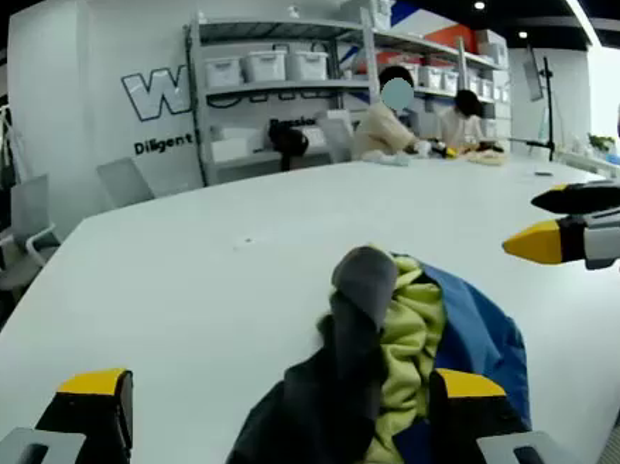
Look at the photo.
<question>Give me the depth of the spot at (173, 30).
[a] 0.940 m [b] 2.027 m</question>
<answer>b</answer>
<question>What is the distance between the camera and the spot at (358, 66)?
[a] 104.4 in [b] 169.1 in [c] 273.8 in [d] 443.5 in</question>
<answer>a</answer>
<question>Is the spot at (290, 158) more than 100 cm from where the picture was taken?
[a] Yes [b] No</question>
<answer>a</answer>
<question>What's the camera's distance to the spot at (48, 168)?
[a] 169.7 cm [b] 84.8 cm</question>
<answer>a</answer>
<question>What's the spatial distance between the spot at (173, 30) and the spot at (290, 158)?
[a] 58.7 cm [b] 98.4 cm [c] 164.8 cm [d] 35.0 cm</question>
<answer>c</answer>
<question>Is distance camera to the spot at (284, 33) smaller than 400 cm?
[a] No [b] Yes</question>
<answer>b</answer>
